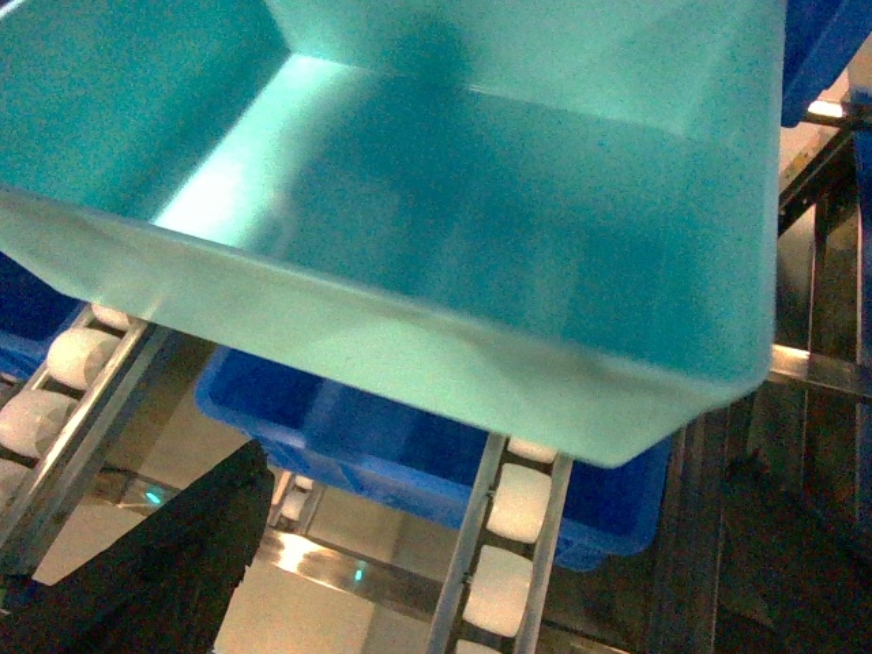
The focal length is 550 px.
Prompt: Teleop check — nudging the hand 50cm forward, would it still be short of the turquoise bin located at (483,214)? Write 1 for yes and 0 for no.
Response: 0

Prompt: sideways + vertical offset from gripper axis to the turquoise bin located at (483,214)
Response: 0.6cm to the right; 2.6cm down

